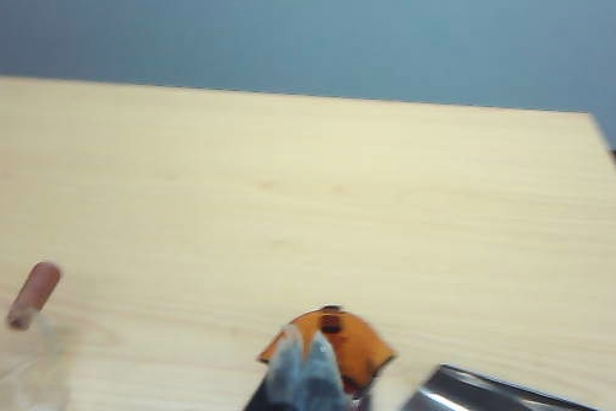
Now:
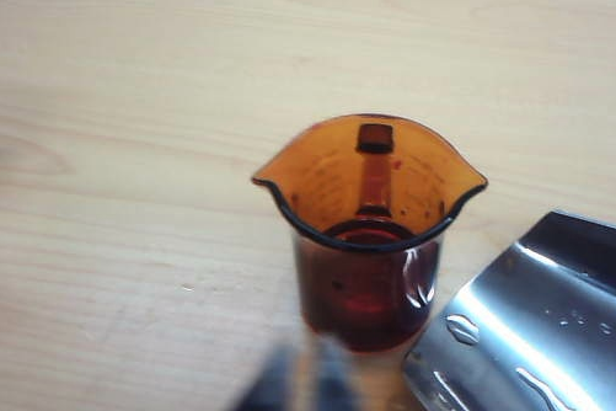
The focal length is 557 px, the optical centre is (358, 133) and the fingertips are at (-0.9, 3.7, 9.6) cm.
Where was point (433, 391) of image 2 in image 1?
out of view
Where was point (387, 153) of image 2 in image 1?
[338, 333]
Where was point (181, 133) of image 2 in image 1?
[194, 308]
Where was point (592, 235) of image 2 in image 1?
[468, 381]
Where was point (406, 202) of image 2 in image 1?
[351, 366]
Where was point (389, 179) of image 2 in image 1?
[341, 352]
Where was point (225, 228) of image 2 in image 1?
[232, 382]
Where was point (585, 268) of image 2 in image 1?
[463, 404]
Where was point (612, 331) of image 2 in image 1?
out of view
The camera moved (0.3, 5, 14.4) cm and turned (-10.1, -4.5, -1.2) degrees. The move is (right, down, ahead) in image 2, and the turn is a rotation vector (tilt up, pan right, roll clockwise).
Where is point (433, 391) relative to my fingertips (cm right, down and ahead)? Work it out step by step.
Match in image 1: out of view, so can't triangulate
Depth by eye ≈ 17.3 cm
Right of the camera = (x − centre x) × depth / focal length = (433 − 358) × 17.3 / 557 = 2.3 cm
Down from the camera = (y − centre y) × depth / focal length = (391 − 133) × 17.3 / 557 = 8.0 cm
From the fingertips = (right, down, depth) − fingertips = (2.3, 8.0, 17.3) − (-0.9, 3.7, 9.6) = (3.2, 4.3, 7.7) cm
Is that point where the fingertips would close? no
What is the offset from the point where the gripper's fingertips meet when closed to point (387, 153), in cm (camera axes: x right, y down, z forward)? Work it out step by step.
Match in image 1: (338, 333)
Lens distortion: small
With the camera's turn undone = (338, 333) rotated by (10.1, 4.5, 1.2) degrees = (379, 228)
Parallax in y = 228 − 153 = 75 px
Pixels from centre = 228 − 133 = 95 px
Depth = (focal length × move down − pixels from centre × move ahead) / parallax = (557 × 5 − 95 × 14.4) / 75 = (2785 − 1368) / 75 = 1417 / 75 = 18.9 cm
Right of the camera = (x − centre x) × depth / focal length = (387 − 358) × 18.9 / 557 = 1.0 cm
Down from the camera = (y − centre y) × depth / focal length = (153 − 133) × 18.9 / 557 = 0.7 cm
From the fingertips = (right, down, depth) − fingertips = (1.0, 0.7, 18.9) − (-0.9, 3.7, 9.6) = (1.9, -3.0, 9.3) cm
Is that point where the fingertips would close? no
